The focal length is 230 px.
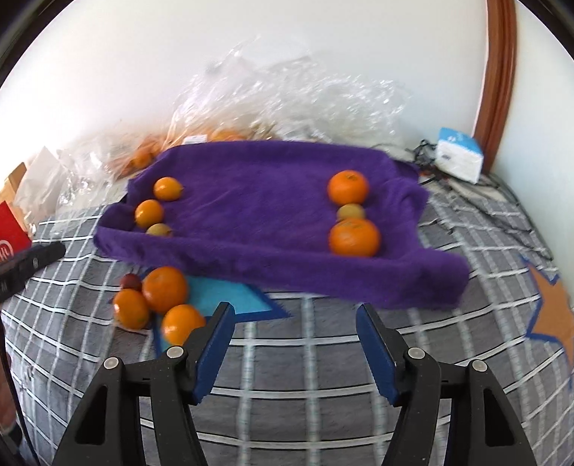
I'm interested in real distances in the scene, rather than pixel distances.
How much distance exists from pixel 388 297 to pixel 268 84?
0.389 meters

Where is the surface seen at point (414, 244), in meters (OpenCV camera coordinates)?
(0.100, 0.008, 0.163)

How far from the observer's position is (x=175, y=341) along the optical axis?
0.436ft

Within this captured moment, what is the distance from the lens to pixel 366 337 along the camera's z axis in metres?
0.088

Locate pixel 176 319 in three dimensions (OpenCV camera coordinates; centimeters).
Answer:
(-7.6, 5.8, 13.7)

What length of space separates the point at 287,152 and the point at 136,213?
0.696ft

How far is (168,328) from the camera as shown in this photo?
135 mm

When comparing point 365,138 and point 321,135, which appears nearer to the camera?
point 321,135

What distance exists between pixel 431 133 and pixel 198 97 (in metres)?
0.498

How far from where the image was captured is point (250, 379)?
0.129 m

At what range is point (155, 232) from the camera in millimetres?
197

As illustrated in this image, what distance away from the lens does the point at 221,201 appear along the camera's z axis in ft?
0.858

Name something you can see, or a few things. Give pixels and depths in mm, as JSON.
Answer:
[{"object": "loose oranges", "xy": [165, 289], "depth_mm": 155}]

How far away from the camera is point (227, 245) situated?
0.552 feet

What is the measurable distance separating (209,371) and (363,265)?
0.391 ft

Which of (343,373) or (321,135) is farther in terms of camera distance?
(321,135)

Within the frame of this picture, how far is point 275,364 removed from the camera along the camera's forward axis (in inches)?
5.39

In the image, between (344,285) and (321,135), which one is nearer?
(344,285)
